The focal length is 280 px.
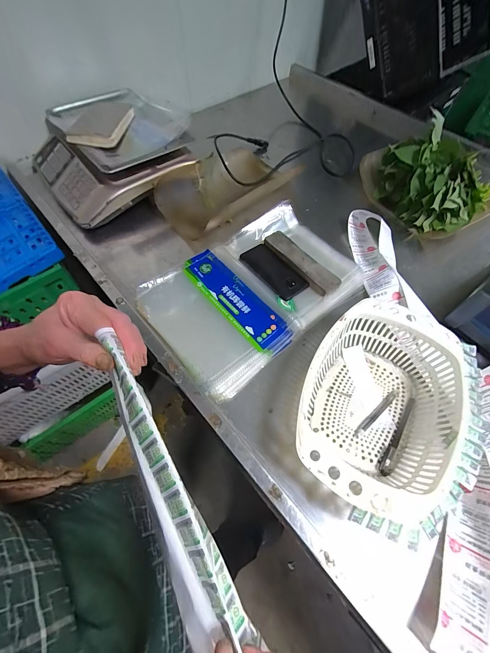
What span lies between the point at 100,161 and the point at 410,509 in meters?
0.794

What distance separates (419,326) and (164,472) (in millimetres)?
449

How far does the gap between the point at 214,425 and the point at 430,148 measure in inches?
31.87

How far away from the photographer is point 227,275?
590mm

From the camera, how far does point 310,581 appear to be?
946 millimetres

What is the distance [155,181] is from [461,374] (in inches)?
28.77

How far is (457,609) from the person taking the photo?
340 millimetres

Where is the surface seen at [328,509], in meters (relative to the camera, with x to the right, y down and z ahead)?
(0.122, 0.266, 0.403)

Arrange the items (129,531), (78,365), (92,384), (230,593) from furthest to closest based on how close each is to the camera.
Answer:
(92,384), (78,365), (129,531), (230,593)

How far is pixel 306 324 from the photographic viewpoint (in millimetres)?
559

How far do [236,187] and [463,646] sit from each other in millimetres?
899

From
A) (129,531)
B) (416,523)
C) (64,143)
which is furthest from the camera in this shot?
(64,143)

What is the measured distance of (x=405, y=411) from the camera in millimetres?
469

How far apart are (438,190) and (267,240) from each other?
1.364 ft

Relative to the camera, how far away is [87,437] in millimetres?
1107

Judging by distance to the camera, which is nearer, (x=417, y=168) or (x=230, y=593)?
(x=230, y=593)

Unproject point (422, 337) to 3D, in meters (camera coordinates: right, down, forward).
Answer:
(0.294, 0.019, 0.461)

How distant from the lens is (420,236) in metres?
0.709

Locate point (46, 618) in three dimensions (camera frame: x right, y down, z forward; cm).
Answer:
(-14.0, 20.5, 19.6)

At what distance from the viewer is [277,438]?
44.6 centimetres

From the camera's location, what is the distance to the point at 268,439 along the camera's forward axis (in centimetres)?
44.7

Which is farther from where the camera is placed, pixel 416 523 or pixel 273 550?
pixel 273 550

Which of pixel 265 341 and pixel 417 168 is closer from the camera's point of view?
pixel 265 341
